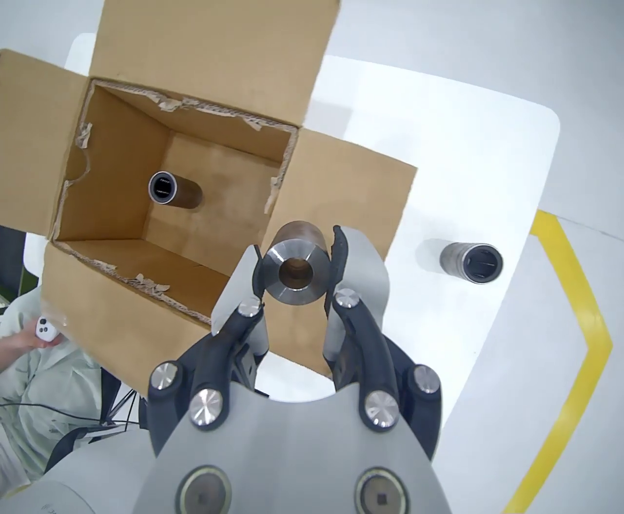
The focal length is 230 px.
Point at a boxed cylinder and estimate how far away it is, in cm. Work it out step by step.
Pixel: (172, 189)
Edge pixels: (170, 206), (180, 177)
Size in pixels = sqrt((180 - 170)**2 + (206 - 177)**2) = 31 px
Physical size ~ 4.8 cm
Distance from the camera = focal length * physical size / size in pixels = 230 * 4.8 / 31 = 35.6 cm
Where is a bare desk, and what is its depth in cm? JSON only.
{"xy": [462, 161], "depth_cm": 34.0}
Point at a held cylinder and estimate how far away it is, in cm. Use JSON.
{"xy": [295, 266], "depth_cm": 12.7}
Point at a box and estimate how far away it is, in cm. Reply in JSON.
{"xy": [204, 64], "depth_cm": 23.4}
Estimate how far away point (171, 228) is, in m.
0.433
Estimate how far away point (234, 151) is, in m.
0.402
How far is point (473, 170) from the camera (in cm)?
33.7
